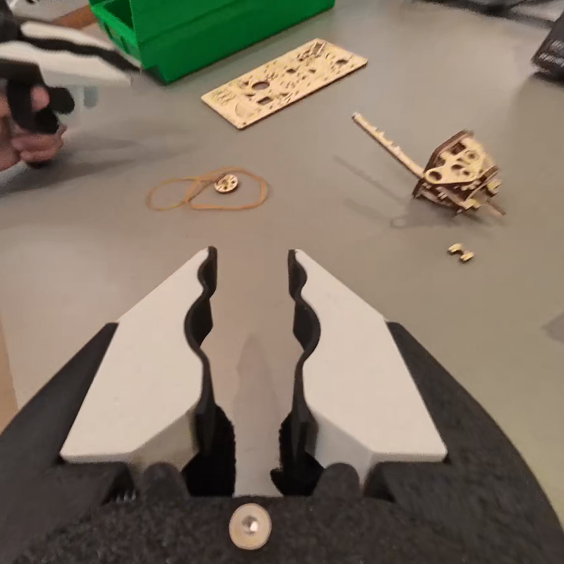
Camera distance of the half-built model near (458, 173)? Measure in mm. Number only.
227
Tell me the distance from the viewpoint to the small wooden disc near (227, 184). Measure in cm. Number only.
30.2
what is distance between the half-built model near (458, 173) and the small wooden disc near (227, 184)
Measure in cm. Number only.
17.6
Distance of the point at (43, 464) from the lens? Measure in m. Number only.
0.057
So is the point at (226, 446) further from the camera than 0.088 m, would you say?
yep
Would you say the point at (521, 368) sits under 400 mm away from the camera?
yep
